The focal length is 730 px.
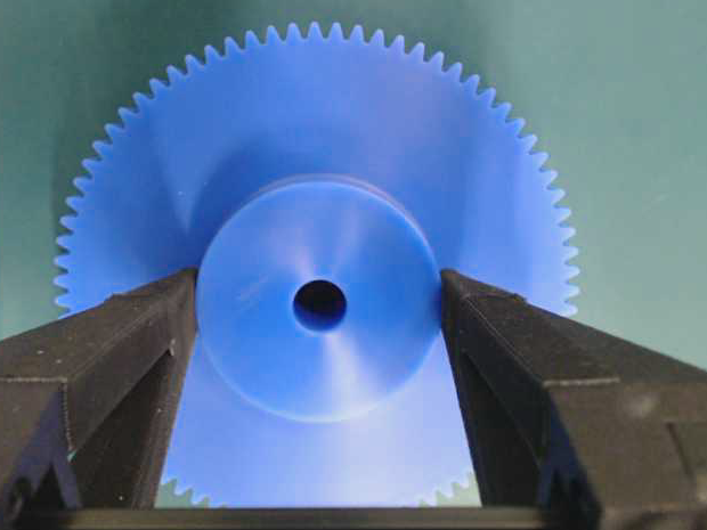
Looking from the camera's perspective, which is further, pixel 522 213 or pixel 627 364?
pixel 522 213

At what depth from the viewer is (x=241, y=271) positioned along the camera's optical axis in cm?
15.5

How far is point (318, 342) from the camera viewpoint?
0.160 meters

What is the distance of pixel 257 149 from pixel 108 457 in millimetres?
73

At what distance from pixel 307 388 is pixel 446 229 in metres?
0.048

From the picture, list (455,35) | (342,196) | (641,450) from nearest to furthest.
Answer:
(641,450) < (342,196) < (455,35)

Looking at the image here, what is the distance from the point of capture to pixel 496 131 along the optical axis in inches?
6.61

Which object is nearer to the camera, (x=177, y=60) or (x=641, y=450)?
(x=641, y=450)

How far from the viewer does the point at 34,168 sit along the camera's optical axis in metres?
0.173

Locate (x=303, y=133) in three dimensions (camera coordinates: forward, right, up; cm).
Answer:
(16.3, -1.1, 3.0)

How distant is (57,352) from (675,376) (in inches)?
3.46

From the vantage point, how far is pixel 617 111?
188 millimetres

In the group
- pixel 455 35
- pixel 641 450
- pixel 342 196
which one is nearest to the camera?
pixel 641 450

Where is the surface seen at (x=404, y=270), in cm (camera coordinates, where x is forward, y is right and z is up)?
(15.8, 1.1, -0.1)

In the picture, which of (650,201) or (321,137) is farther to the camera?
(650,201)

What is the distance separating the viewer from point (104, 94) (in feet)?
0.564

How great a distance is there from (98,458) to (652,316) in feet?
0.480

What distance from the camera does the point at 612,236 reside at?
0.630 ft

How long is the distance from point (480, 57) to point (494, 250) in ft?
0.162

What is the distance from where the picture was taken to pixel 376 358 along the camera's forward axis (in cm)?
16.2

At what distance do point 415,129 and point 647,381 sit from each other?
8.5 cm

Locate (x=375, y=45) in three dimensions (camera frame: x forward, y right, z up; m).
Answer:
(0.163, 0.005, 0.050)

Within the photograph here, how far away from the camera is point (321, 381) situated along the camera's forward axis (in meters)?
0.162
